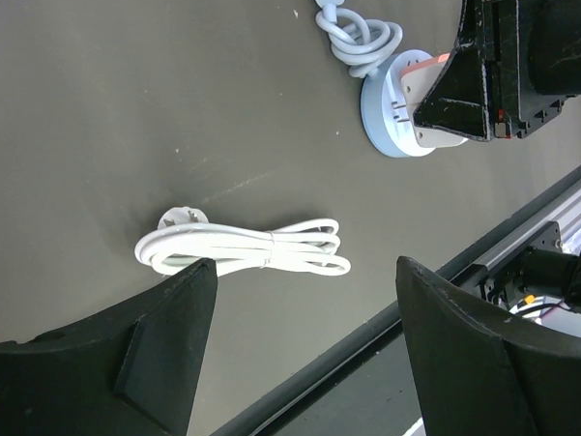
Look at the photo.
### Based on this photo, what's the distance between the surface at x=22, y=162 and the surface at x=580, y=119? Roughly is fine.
0.74 m.

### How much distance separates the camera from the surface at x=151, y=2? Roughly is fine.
0.26 m.

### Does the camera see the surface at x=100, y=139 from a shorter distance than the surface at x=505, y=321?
No.

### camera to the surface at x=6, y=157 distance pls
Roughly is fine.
0.23 m.

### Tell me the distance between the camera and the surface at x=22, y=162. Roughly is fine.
0.24 m.

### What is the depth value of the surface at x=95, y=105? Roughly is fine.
0.25 m.

